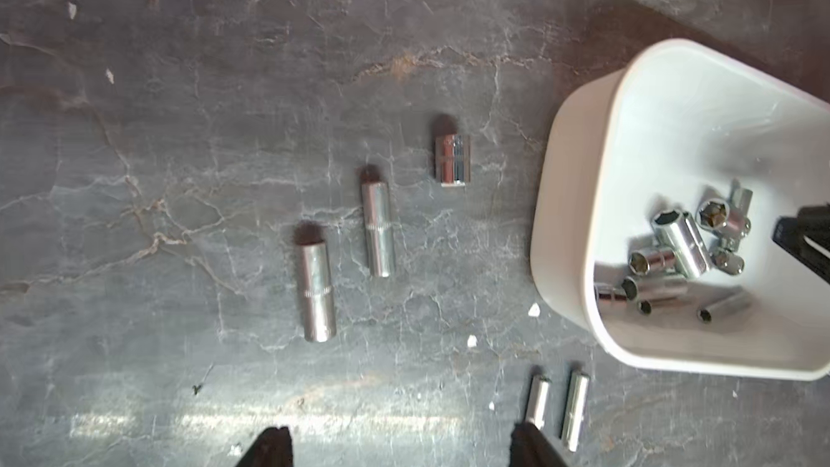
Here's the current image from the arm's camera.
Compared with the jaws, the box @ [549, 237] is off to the right.
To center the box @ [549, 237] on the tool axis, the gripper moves 88 mm right and 37 mm down.
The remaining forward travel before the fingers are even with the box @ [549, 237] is 149 mm.
